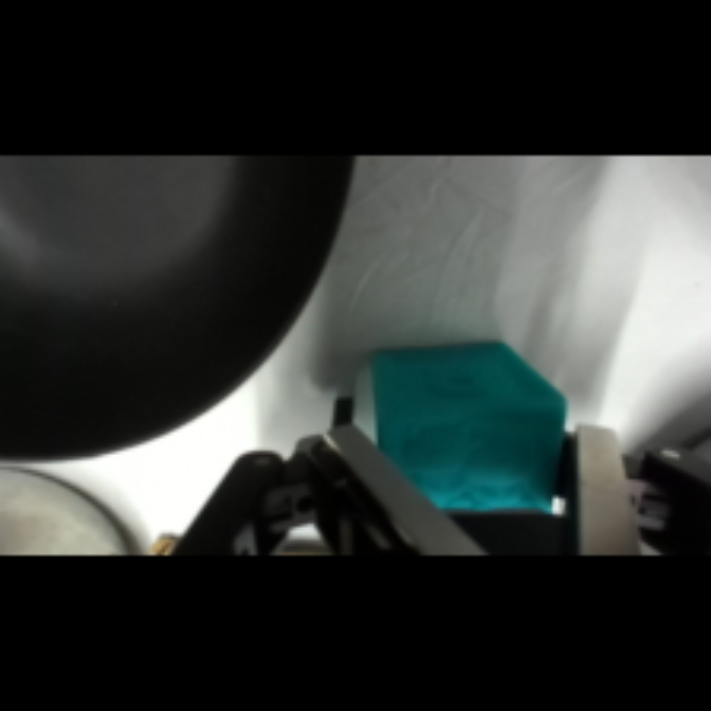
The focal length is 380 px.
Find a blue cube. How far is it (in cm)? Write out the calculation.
Location: (465, 426)
Opposite edges: (376, 426), (563, 426)
Apparent span = 563 - 376 = 187 px
True span: about 5.3 cm
Distance = focal length * true span / apparent span = 380 * 5.3 / 187 = 10.8 cm
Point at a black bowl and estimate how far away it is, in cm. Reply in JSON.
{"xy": [144, 287], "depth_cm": 14.2}
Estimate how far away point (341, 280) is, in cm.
14.6
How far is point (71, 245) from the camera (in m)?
0.139
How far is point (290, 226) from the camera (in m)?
0.106
